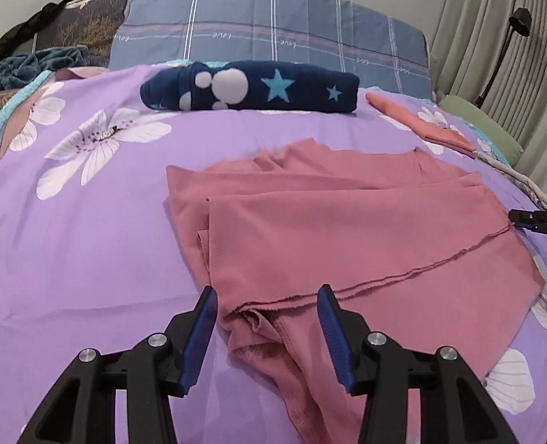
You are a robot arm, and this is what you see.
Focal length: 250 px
In camera coordinates, the purple flowered bedsheet at pixel (67,249) has a depth of 16 centimetres.
The picture puts the spot at pixel (291,417) at a depth of 10 centimetres.
In this image, the depth of the spot at pixel (188,85) is roughly 35 centimetres.
In the real scene, the spot at pixel (375,293) and the dusty pink garment at pixel (333,224) are separated by 6 centimetres, point to point.
In this image, the depth of the grey plaid pillow at pixel (272,40) is roughly 76 centimetres.
Between the dusty pink garment at pixel (333,224) and the spot at pixel (240,226), the lens is nearest to the spot at pixel (240,226).
The distance of the purple flowered bedsheet at pixel (67,249) from the grey plaid pillow at pixel (272,40) is about 93 centimetres.
